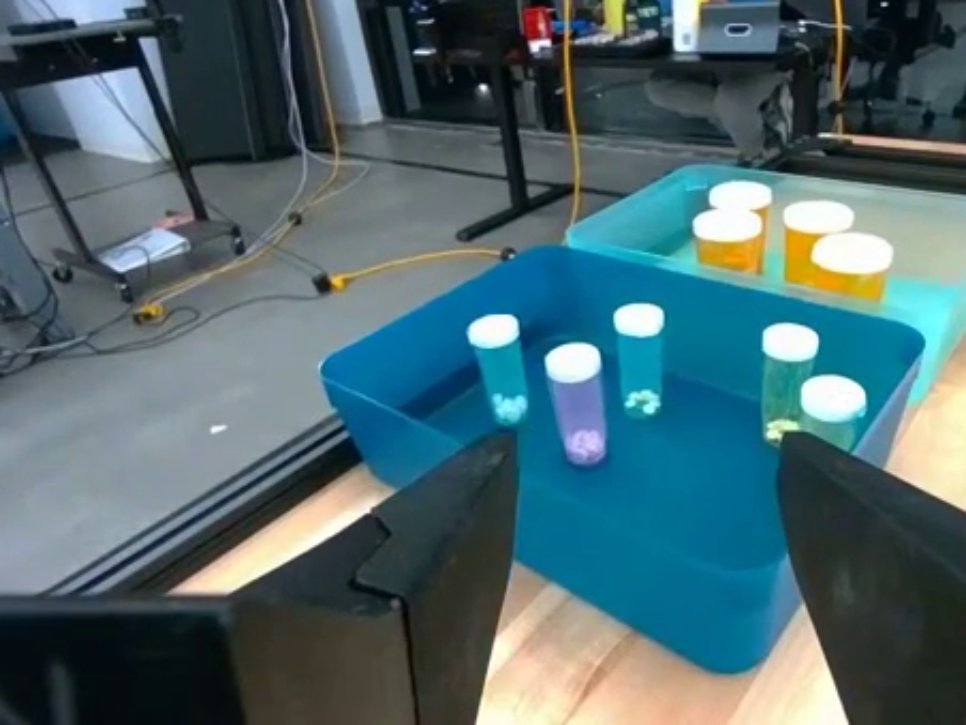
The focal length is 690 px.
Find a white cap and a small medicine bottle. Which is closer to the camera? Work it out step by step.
White cap: pixel (830, 392), depth ≈ 30.3 cm
Small medicine bottle: pixel (492, 332), depth ≈ 38.2 cm
Depths: 30.3 < 38.2
Closer to the camera: white cap
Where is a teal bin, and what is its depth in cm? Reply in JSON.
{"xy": [663, 518], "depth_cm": 33.6}
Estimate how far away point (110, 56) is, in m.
2.683
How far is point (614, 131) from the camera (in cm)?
428.5
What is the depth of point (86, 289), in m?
3.029
